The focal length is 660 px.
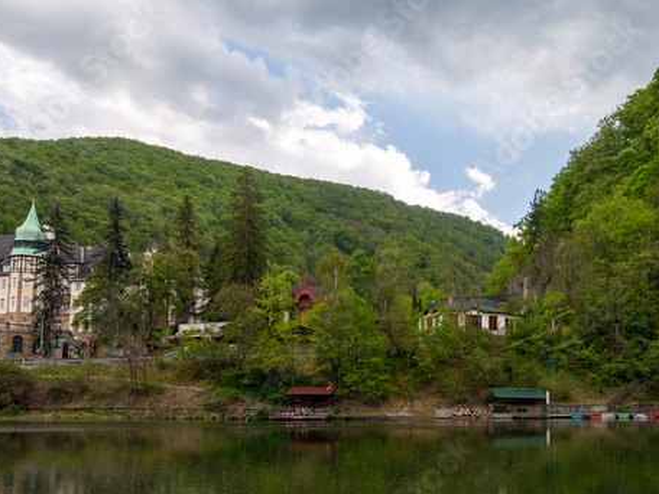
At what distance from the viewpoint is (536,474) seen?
20772mm

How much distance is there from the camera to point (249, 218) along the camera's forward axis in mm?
67105

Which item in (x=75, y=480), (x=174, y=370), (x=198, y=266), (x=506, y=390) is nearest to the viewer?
(x=75, y=480)

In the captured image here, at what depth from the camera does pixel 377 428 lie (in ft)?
143

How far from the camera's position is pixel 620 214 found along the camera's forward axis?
6413 cm

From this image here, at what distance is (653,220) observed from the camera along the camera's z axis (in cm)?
6028

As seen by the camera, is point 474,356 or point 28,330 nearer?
point 474,356

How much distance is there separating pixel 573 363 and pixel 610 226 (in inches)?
664

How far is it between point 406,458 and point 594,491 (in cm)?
1032

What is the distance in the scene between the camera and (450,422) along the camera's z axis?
48181 millimetres

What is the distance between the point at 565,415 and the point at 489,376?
765 cm

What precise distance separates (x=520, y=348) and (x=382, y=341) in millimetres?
12413

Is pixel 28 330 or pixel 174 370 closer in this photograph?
pixel 174 370

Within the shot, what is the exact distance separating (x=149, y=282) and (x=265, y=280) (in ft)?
34.4

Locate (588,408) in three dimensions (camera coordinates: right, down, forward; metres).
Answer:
(20.89, 12.96, 49.10)

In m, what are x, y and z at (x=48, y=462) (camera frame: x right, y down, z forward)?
(-10.44, 8.40, 26.79)

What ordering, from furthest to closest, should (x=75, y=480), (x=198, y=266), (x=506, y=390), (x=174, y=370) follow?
(x=198, y=266) → (x=174, y=370) → (x=506, y=390) → (x=75, y=480)

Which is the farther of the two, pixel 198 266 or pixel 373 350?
pixel 198 266

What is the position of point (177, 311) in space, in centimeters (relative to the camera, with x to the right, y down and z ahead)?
(-1533, 718, 7314)

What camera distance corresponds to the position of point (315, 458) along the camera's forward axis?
27195 mm

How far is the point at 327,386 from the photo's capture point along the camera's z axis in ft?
186

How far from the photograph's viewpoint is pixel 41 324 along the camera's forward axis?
7539cm

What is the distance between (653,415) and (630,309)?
10.6m
